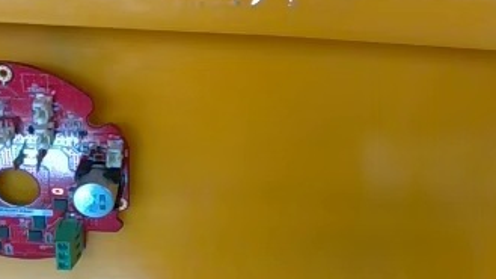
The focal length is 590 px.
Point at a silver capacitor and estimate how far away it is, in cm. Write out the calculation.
Location: (94, 192)
Opposite edges: (88, 216), (105, 170)
Span in pixels = √((105 - 88)² + (216 - 170)²) = 49 px
Actual span ≈ 1.8 cm
Depth = focal length · actual span / span in pixels = 590 · 1.8 / 49 = 21.7 cm
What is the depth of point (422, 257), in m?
0.267
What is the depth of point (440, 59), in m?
0.233
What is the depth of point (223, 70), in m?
0.231
